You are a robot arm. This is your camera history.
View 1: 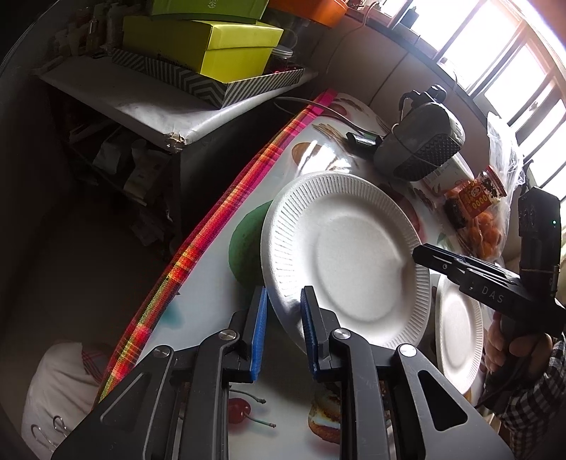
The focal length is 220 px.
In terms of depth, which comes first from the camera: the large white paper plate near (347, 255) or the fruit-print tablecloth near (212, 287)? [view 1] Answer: The fruit-print tablecloth is nearer the lens.
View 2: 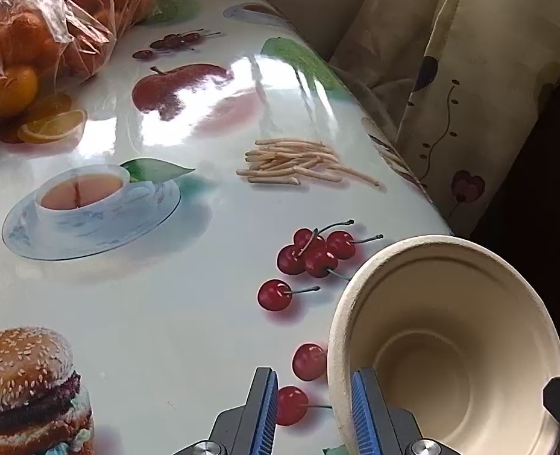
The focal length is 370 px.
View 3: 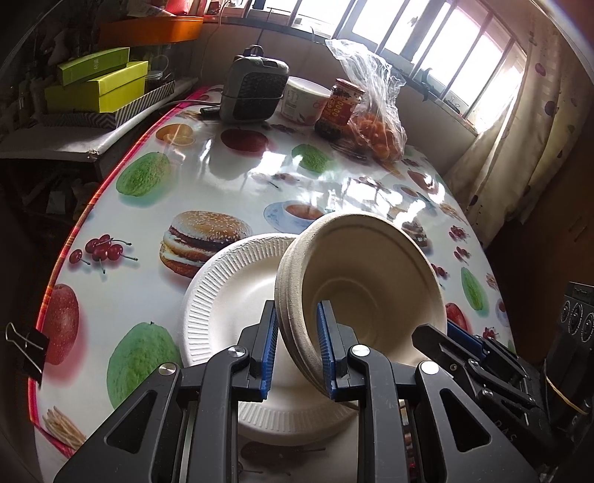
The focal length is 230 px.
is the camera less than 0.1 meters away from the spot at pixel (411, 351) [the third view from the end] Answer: yes
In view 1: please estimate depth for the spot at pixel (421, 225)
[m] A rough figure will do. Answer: Looks like 0.26 meters.
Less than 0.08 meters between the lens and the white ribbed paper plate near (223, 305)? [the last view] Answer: no
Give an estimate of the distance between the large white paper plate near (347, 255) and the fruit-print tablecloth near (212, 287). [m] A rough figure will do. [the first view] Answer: About 0.11 meters, straight-line.
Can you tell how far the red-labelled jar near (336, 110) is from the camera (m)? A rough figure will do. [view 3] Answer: The camera is 0.39 meters from the red-labelled jar near (336, 110).
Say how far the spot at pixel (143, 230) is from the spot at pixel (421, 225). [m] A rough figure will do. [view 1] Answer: Estimated: 0.77 meters.
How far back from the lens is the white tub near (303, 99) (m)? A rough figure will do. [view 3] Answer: About 0.40 meters.
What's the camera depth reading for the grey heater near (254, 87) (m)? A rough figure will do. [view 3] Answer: That's 0.31 meters.
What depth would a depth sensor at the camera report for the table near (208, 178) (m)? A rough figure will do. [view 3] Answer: That's 0.27 meters.
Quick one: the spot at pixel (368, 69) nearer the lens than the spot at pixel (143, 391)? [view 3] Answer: no
